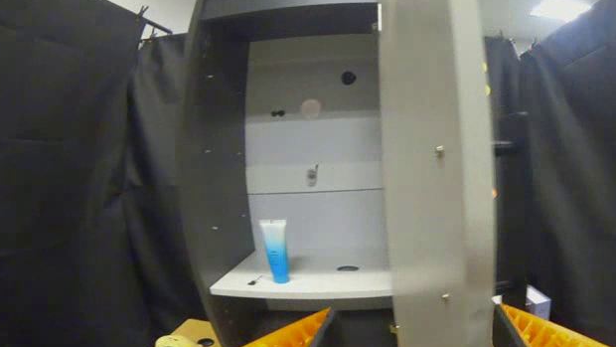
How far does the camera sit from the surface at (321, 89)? 75.9 cm
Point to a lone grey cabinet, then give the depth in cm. (294, 152), 77.7 cm
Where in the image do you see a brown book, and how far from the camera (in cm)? no brown book in this image
